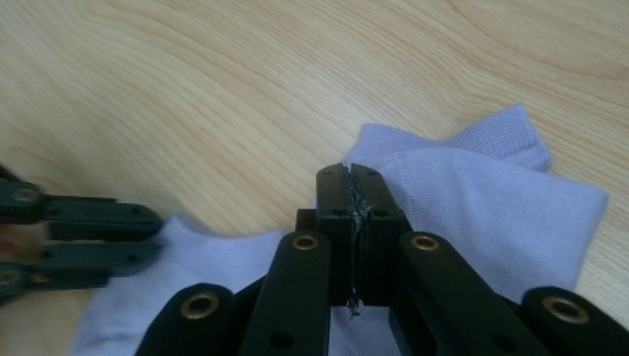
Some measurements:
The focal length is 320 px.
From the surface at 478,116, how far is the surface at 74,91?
Best guess: 0.231 m.
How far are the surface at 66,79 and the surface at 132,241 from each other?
Roughly 0.142 m in a straight line.
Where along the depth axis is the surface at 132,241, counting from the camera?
Looks like 0.130 m.
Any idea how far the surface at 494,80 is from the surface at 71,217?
roughly 0.187 m
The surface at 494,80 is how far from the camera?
About 0.151 m from the camera.
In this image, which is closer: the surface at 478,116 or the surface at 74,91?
The surface at 478,116 is closest.
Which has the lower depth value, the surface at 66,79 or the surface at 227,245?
The surface at 227,245, I think.
